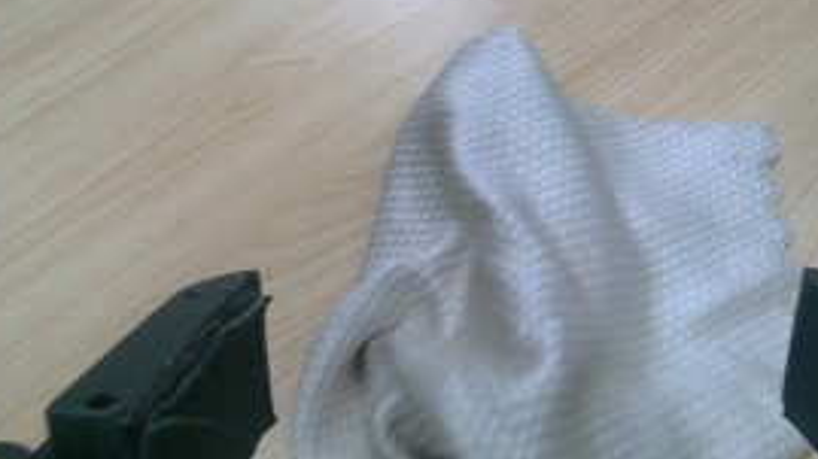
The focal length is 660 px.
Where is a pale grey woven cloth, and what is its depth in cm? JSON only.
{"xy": [539, 411], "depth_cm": 14.2}
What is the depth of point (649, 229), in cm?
18.1
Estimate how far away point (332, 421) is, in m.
0.163
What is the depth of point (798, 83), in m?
0.202
